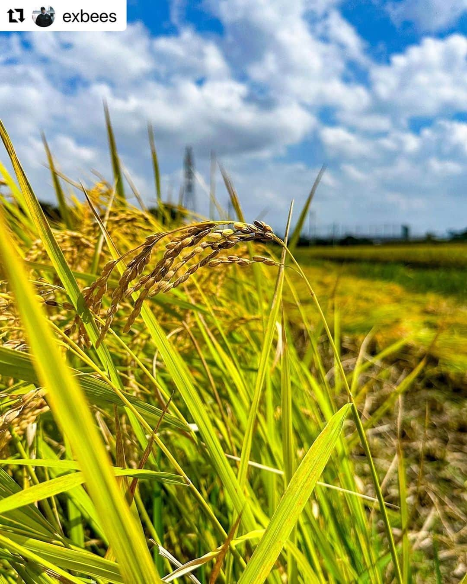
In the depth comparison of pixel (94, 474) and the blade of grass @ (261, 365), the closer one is pixel (94, 474).
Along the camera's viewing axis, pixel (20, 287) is 19.2 cm out.
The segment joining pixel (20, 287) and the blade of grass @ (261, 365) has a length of 18.8 cm.
